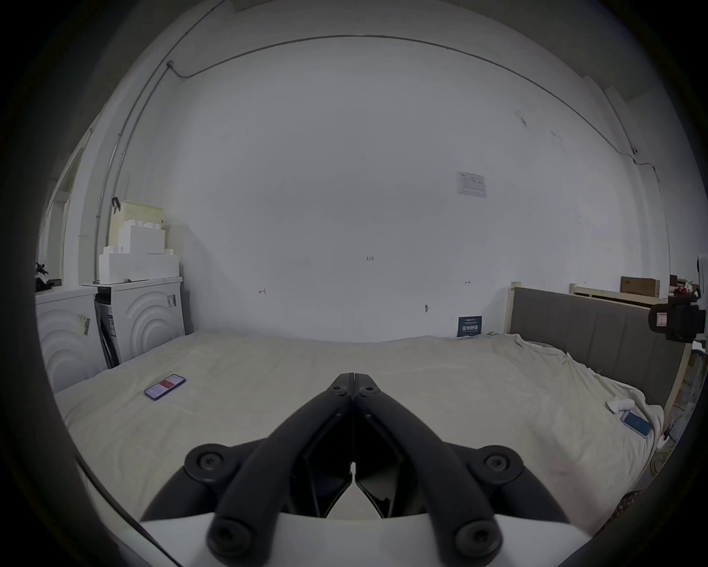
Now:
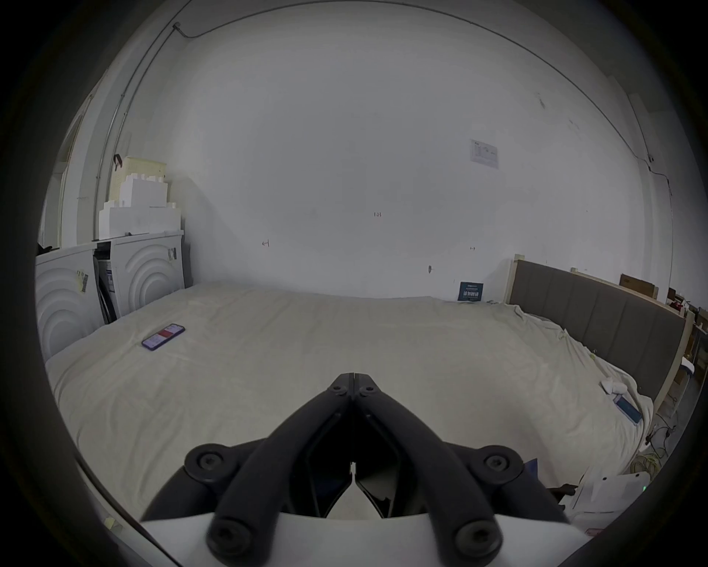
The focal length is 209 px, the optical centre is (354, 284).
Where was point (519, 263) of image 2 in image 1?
[516, 290]
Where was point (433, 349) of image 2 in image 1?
[430, 394]
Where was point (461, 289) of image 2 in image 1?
[460, 325]
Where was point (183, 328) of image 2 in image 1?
[183, 379]
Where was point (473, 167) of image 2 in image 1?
[462, 200]
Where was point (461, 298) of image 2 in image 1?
[460, 334]
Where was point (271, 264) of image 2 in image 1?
[269, 311]
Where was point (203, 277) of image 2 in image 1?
[202, 324]
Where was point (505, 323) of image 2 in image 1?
[505, 356]
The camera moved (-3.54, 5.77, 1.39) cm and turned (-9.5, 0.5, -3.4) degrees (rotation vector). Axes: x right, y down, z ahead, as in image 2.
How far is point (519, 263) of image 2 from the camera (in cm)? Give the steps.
Match in image 1: (516, 290)
Lens distortion: too large to triangulate
Depth by eye: about 105.8 cm
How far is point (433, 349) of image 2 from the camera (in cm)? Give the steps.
Match in image 1: (430, 394)
Lens distortion: too large to triangulate
Depth by eye: about 62.8 cm
